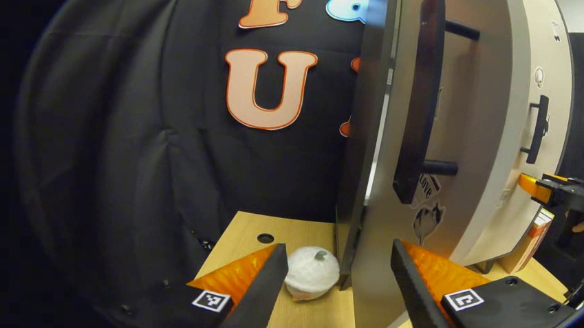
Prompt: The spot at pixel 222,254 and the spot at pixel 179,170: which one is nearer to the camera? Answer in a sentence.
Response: Looking at the spot at pixel 222,254 and the spot at pixel 179,170, what sits nearer the lens is the spot at pixel 222,254.

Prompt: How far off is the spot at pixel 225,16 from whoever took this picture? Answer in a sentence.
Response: The spot at pixel 225,16 lies at roughly 599mm from the camera.

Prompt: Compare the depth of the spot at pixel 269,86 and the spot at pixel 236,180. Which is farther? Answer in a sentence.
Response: Measured from the camera, the farther of the spot at pixel 269,86 and the spot at pixel 236,180 is the spot at pixel 236,180.

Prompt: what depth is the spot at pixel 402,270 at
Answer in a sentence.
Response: The z-distance from the camera to the spot at pixel 402,270 is 105mm.

